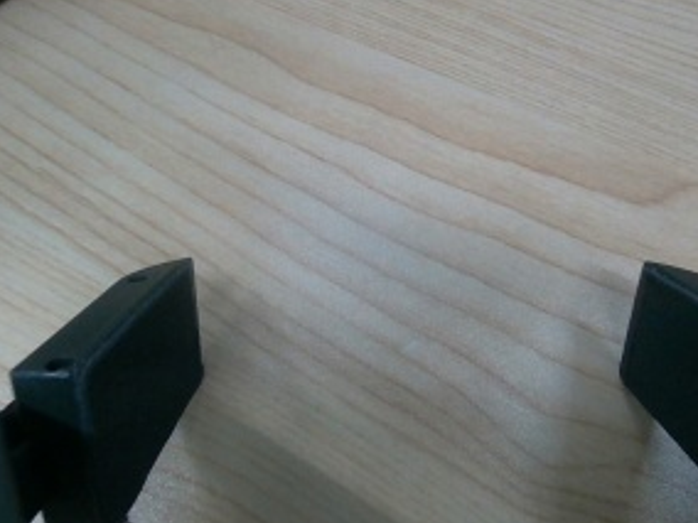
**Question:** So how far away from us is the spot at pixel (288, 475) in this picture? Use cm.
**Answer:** 10 centimetres.

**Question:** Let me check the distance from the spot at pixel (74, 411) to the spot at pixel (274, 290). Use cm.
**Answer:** 6 centimetres.

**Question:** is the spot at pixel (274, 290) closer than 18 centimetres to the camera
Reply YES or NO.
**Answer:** YES.

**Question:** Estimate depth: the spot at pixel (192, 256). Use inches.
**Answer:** 5 inches.

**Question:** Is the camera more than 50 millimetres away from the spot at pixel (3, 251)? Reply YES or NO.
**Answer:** YES.

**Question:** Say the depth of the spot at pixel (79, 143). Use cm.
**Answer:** 13 centimetres.

